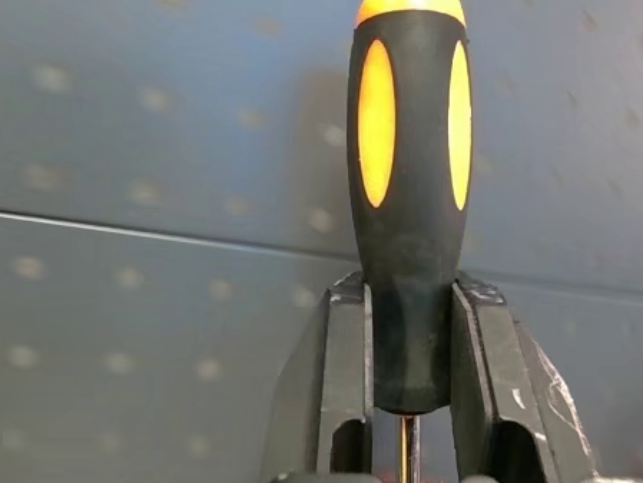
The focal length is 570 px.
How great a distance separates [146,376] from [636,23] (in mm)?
187

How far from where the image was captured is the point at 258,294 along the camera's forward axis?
0.544ft

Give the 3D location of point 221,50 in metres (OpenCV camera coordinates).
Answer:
(-0.026, -0.050, 0.153)

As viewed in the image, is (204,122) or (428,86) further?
(204,122)

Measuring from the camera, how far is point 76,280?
0.155 m

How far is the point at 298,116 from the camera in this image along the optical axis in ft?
0.526

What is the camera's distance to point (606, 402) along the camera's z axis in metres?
0.201

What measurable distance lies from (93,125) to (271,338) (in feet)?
0.245

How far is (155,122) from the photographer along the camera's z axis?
153 mm

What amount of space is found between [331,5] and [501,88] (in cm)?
5.7

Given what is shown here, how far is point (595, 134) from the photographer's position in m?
0.181

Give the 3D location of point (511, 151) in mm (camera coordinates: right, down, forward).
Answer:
(60, -29, 176)

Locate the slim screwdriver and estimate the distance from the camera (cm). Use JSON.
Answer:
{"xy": [405, 189], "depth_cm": 10.9}

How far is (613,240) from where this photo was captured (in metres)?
0.190

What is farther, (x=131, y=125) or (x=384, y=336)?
(x=131, y=125)

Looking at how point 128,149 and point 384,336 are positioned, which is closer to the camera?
point 384,336

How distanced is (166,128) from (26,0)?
42 millimetres

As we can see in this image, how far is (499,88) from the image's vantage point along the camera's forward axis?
6.73 inches
